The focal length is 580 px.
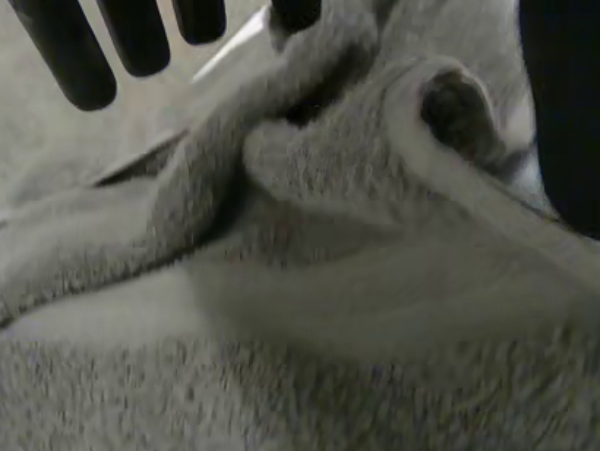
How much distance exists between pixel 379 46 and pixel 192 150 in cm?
7.6

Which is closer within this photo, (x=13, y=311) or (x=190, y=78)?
(x=13, y=311)

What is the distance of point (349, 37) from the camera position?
0.197 metres

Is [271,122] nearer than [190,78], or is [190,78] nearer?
[271,122]

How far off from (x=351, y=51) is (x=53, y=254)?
0.420 feet

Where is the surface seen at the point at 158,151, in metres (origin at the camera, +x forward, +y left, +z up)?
(0.275, 0.068, 0.036)

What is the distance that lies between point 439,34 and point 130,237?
128 mm

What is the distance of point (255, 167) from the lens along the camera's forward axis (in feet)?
0.613

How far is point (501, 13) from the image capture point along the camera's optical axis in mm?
187

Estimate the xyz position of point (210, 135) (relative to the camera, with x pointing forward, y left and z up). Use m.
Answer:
(0.200, 0.032, 0.032)

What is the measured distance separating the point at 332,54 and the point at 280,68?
0.019 m

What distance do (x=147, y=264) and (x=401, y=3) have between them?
0.423 feet

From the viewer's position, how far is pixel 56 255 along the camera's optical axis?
0.204m

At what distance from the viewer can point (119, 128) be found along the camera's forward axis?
502 millimetres

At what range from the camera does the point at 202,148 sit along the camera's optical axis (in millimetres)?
199

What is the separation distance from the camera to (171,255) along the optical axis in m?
0.194

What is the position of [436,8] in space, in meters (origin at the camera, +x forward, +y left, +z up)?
(0.198, -0.048, 0.077)

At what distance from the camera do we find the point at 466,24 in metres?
0.189

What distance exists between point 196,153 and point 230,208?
2.4 centimetres

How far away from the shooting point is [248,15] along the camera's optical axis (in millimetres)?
512
